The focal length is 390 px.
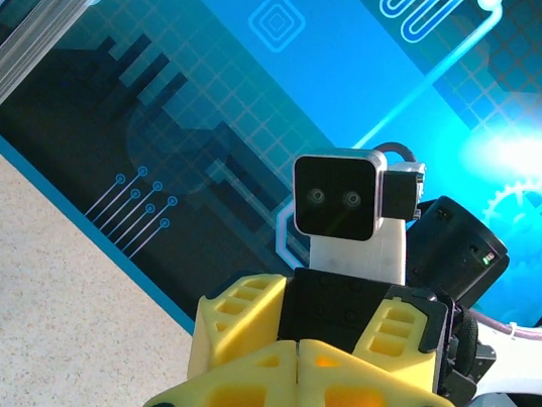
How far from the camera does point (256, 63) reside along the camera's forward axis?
67.6 cm

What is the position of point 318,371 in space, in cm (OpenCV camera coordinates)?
(0.9, 3.2, 7.3)

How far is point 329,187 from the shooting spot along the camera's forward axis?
189 mm

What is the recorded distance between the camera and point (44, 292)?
19.76 inches

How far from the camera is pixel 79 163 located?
2.360 ft

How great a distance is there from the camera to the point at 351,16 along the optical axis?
654mm

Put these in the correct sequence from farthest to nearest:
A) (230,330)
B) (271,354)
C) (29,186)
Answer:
(29,186) → (230,330) → (271,354)

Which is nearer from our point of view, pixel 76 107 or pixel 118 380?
pixel 118 380

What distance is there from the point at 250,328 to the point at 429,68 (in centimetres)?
64.1

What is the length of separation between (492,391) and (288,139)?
487 mm

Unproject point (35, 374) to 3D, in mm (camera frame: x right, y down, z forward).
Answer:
(-240, 175, 405)

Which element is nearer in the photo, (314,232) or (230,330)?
(230,330)

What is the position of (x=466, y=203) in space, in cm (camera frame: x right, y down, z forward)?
(35.2, 0.0, 68.6)

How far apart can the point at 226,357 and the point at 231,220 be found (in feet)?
1.922

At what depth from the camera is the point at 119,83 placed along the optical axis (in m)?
0.696

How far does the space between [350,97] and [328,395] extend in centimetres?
65.5

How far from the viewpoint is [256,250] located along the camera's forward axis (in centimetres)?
71.9

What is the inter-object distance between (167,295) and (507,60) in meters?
0.729

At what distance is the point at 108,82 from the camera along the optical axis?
2.287 feet

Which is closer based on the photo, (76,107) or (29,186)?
(29,186)

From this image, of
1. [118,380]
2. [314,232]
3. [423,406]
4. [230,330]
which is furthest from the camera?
[118,380]

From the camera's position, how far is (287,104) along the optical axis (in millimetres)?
682

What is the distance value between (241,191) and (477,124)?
428mm
